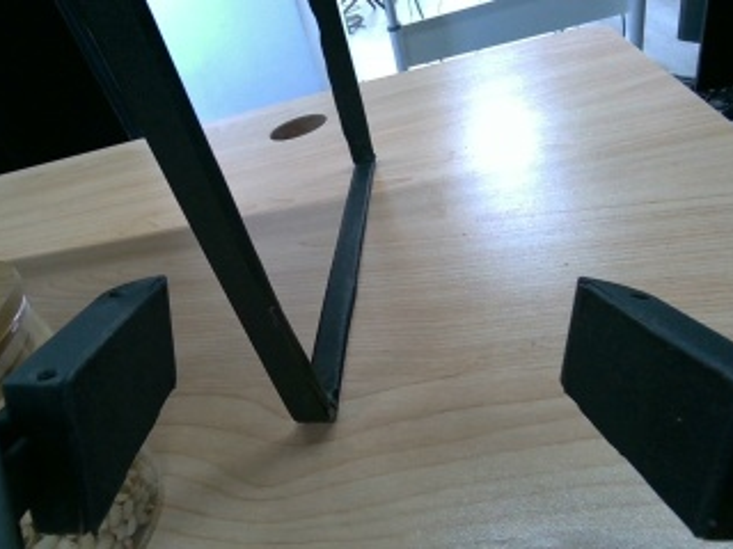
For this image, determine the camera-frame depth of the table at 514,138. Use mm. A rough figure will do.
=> Approximately 296 millimeters
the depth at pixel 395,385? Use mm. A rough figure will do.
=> Approximately 171 millimeters
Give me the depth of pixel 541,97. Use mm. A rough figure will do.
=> Approximately 333 millimeters
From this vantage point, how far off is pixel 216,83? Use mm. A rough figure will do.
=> Approximately 1728 millimeters
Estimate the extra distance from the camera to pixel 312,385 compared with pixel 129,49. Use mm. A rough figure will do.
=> Approximately 60 millimeters
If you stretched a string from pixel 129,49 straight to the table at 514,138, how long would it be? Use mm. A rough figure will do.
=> Approximately 247 millimeters
